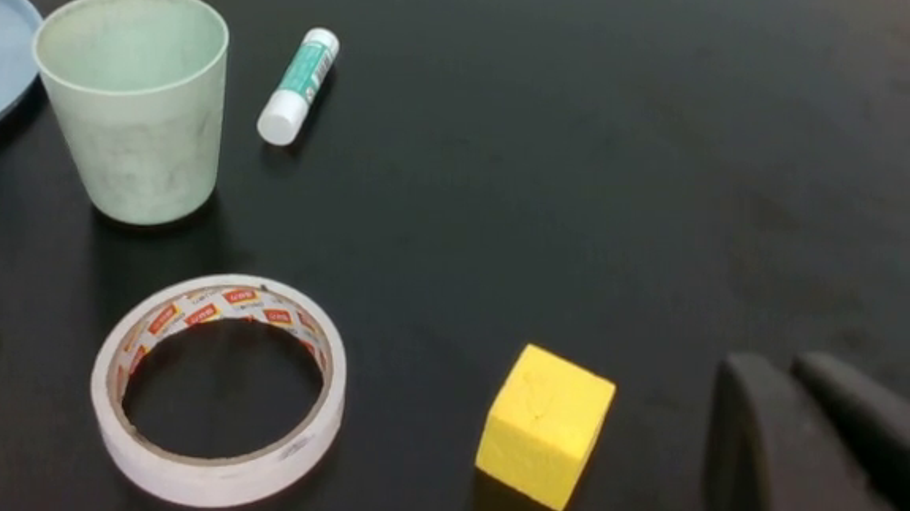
- At what distance from the camera does the yellow cube appear in mm? A rough figure will do.
- 334mm
- the yellow cube how wide
In mm, please. A rough figure will do.
- 37mm
